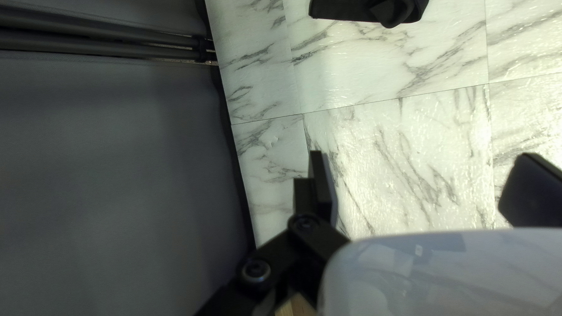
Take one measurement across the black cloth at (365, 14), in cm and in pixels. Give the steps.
Physical size ≈ 18.2 cm
Edges: (309, 14), (422, 14)
Size in the image = 422 − 309 = 113 px
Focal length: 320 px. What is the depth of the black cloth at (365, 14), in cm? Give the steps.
Distance = focal length × physical size ÷ size in the image = 320 × 18.2 ÷ 113 = 51.5 cm
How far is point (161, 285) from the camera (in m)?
0.49
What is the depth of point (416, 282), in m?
0.07
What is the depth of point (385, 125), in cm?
55.8
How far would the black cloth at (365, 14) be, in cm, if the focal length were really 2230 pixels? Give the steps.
Distance = focal length × physical size ÷ size in the image = 2230 × 18.2 ÷ 113 = 359.2 cm
